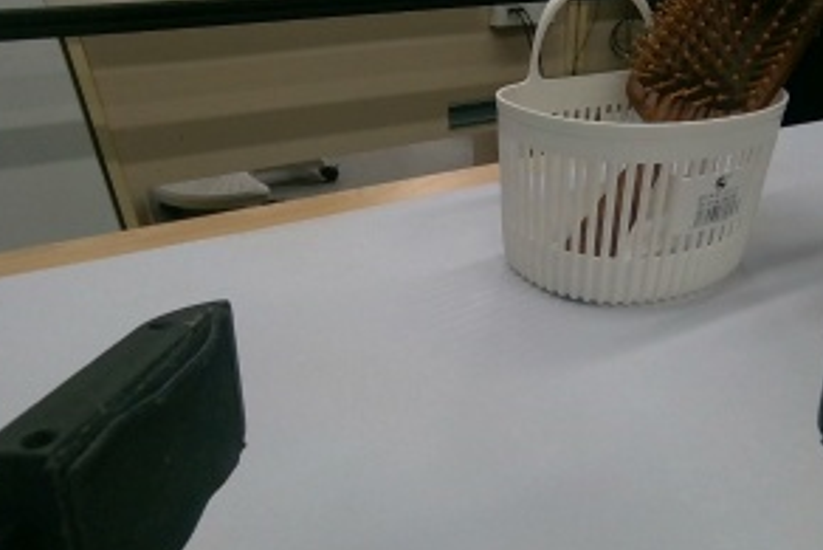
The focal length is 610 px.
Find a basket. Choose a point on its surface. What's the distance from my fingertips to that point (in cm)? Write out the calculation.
Where the fingertips would meet: at (517, 325), depth ~ 11.4 cm
Basket: at (629, 193), depth ~ 29.7 cm
Forward = object depth - fingertip depth = 29.7 - 11.4 = 18.3 cm
Right of the fingertips ~ 7.0 cm
Down from the fingertips ~ -5.2 cm
Distance = sqrt(forward**2 + right**2 + down**2) = sqrt(18.3**2 + 7.0**2 + (-5.2)**2) = 20.3 cm
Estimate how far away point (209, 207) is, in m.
1.862
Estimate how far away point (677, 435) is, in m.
0.247
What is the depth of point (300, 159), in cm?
149.2
